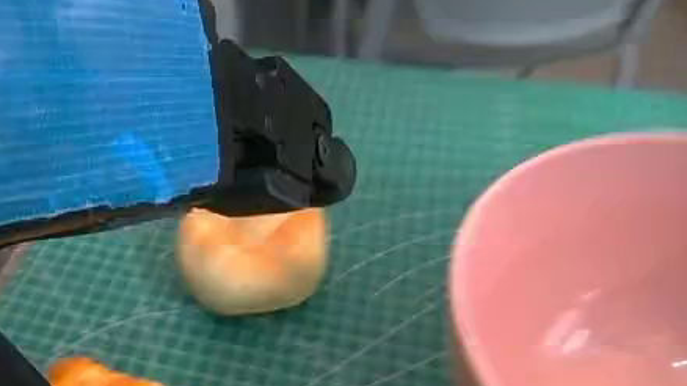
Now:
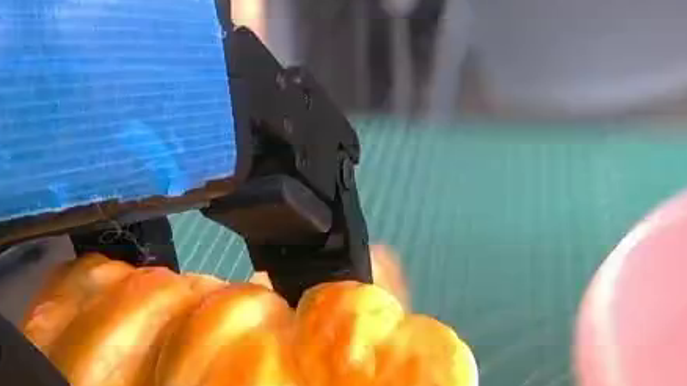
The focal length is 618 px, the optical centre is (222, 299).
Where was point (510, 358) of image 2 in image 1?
[414, 273]
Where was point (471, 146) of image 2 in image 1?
[398, 80]
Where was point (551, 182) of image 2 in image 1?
[464, 119]
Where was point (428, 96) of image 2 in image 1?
[366, 21]
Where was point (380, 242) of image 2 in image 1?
hidden
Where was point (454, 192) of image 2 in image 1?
[379, 123]
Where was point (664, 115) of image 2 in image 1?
[578, 55]
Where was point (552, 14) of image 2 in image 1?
out of view
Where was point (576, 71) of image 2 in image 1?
[504, 6]
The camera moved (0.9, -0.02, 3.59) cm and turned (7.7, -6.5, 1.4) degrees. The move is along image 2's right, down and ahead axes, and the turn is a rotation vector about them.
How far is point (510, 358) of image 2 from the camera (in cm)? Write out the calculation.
In image 1: (414, 273)
Lens distortion: small
Without the rotation = (414, 273) rotated by (-7.7, 6.5, -1.4) degrees = (495, 351)
Disparity in x = 495 - 510 = -15 px
Pixels from centre = 495 - 222 = 273 px
Depth = (focal length * move right - pixels from centre * move ahead) / disparity = (618 * 0.9 - 273 * 3.59) / (-15) = (556.2 - 980.07) / (-15) = -423.87 / (-15) = 28.3 cm
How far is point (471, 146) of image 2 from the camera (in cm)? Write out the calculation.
In image 1: (398, 80)
Lens distortion: small
Without the rotation = (398, 80) rotated by (-7.7, 6.5, -1.4) degrees = (464, 158)
Disparity in y = 158 - 146 = 12 px
Pixels from centre = 158 - 299 = -141 px
Depth = (focal length * move down - pixels from centre * move ahead) / disparity = (618 * (-0.02) - (-141) * 3.59) / 12 = (-12.36 - (-506.19)) / 12 = 493.83 / 12 = 41.2 cm
